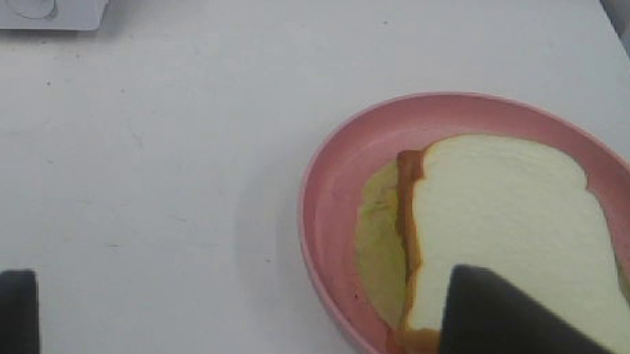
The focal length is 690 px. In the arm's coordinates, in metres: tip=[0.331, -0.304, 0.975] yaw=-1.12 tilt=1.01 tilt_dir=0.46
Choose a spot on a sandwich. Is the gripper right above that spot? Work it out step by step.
Sandwich: pixel (496, 234)
Spot straight below the gripper: below the image
Error right in the image ≈ 0.136 m
Error up in the image ≈ 0.127 m
Image right, in the arm's axes = (cos(yaw), sin(yaw)) = (cos(-1.12), sin(-1.12)) = (0.436, -0.900)
Image up, in the arm's axes = (-sin(yaw), cos(yaw)) = (0.900, 0.436)
Move = error right × image right + error up × image up = 0.136 × (0.436, -0.900) + 0.127 × (0.900, 0.436) = (0.174, -0.067) m
New position = tip + move = (0.331, -0.304) + (0.174, -0.067) = (0.505, -0.371) m
Distance to move = √(0.174² + (-0.067)²) = 0.186 m
Lined up (within 0.02 m)? 0.186 ≥ 0.02, so no
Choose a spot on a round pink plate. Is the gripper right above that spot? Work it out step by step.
Round pink plate: pixel (331, 186)
Spot straight below the gripper: below the image
Error right in the image ≈ 0.061 m
Error up in the image ≈ 0.183 m
Image right, in the arm's axes = (cos(yaw), sin(yaw)) = (cos(-1.12), sin(-1.12)) = (0.436, -0.900)
Image up, in the arm's axes = (-sin(yaw), cos(yaw)) = (0.900, 0.436)
Move = error right × image right + error up × image up = 0.061 × (0.436, -0.900) + 0.183 × (0.900, 0.436) = (0.191, 0.025) m
New position = tip + move = (0.331, -0.304) + (0.191, 0.025) = (0.522, -0.279) m
Distance to move = √(0.191² + 0.025²) = 0.193 m
Lined up (within 0.02 m)? 0.193 ≥ 0.02, so no
